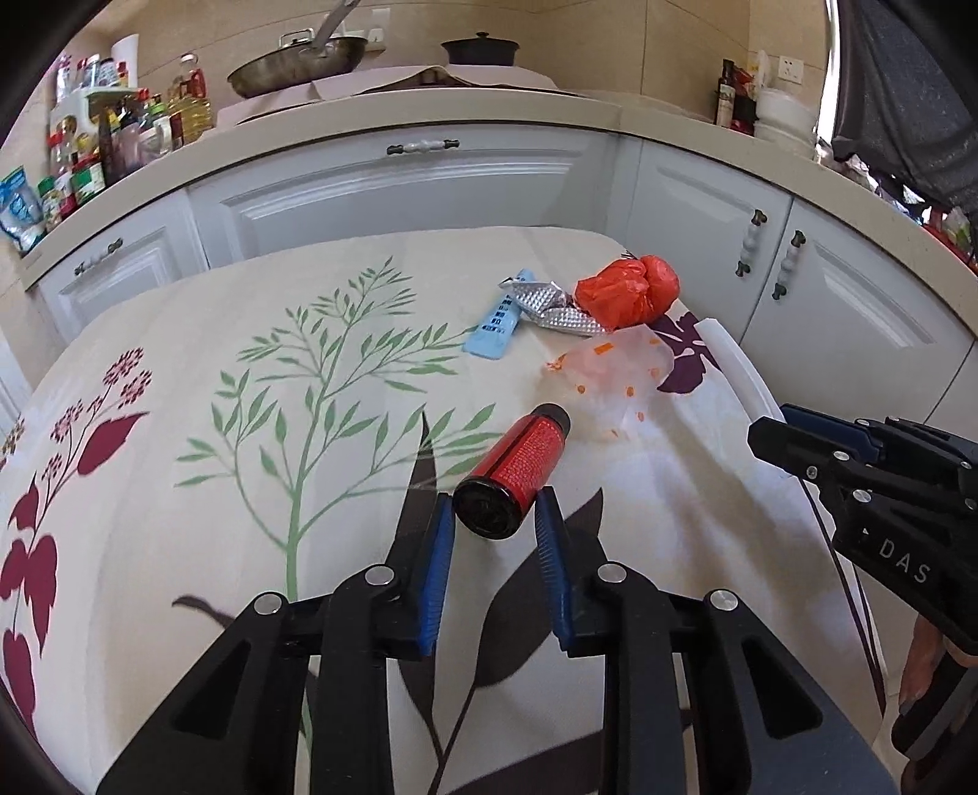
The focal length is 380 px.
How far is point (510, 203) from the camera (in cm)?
62.7
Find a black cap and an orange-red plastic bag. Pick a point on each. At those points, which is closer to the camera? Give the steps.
Black cap: at (548, 410), depth ~ 15.2 cm
Orange-red plastic bag: at (633, 291), depth ~ 20.0 cm
Depths: 15.2 < 20.0
Closer: black cap
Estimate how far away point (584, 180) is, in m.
0.644
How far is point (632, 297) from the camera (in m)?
0.201
